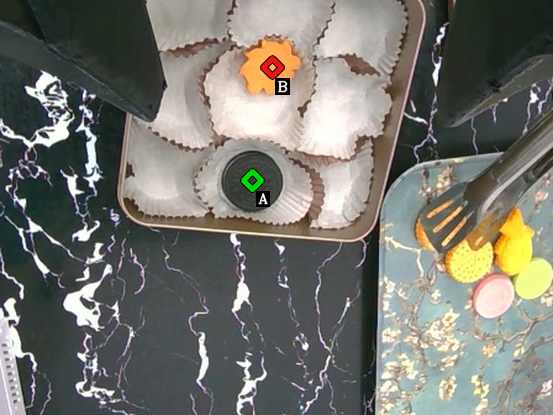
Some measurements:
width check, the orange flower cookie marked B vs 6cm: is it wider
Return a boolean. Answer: False
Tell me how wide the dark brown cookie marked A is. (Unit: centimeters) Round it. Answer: About 5cm.
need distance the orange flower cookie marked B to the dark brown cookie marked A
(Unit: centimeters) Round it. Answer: About 9cm.
